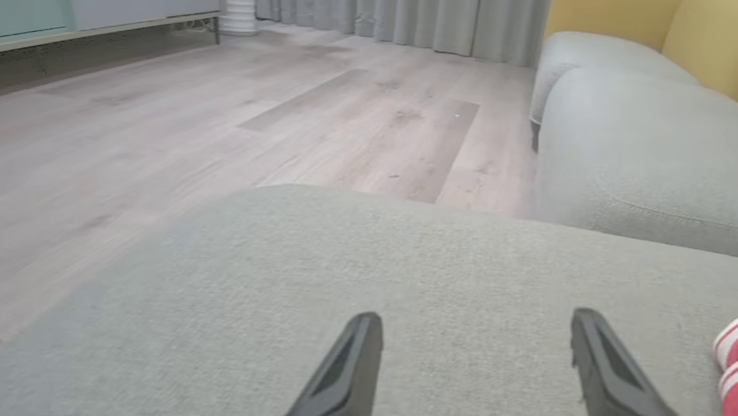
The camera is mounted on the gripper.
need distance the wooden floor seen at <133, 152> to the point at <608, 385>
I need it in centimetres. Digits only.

160.7

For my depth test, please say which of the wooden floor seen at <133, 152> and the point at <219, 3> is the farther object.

point at <219, 3>

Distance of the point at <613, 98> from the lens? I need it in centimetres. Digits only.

104.7

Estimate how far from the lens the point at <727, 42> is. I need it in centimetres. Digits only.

157.1

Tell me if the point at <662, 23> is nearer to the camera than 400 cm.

yes

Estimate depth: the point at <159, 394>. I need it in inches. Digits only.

9.9

